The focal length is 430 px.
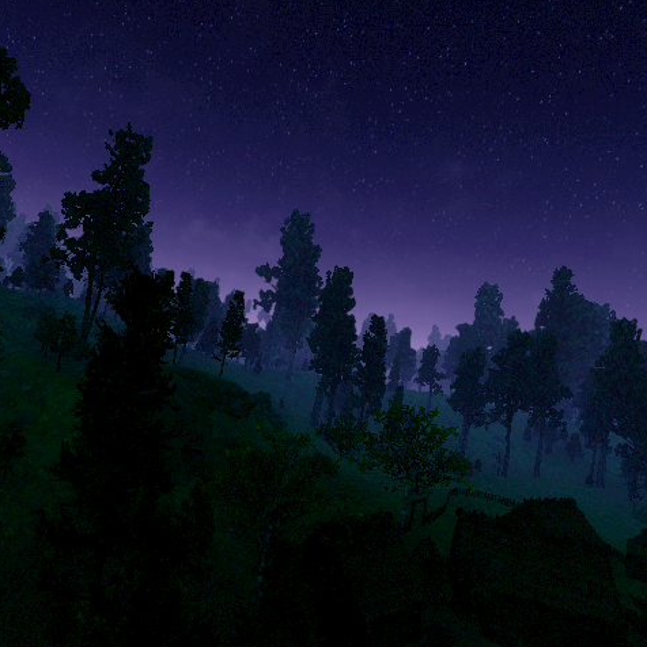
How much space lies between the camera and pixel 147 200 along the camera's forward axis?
246 ft

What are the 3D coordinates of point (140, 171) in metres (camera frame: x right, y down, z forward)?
(-33.15, -27.33, 74.82)

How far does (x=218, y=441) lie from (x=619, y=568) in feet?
187

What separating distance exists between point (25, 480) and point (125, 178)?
52.6 m

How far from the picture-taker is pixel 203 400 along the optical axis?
67.0 meters

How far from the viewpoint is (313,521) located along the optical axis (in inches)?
2158

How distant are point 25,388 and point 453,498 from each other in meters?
69.3

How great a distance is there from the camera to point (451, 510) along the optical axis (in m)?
72.8

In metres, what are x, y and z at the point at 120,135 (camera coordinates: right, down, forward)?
(-36.73, -33.87, 74.23)

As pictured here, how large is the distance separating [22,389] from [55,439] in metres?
10.1

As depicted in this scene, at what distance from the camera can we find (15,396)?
175 ft

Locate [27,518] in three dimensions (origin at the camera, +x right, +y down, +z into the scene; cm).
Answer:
(-2693, 1769, 3698)

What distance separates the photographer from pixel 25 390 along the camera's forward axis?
5452 cm

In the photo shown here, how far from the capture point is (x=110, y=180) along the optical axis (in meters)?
74.1

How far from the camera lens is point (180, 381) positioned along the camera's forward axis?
6718 centimetres

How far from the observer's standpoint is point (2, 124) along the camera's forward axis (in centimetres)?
4628
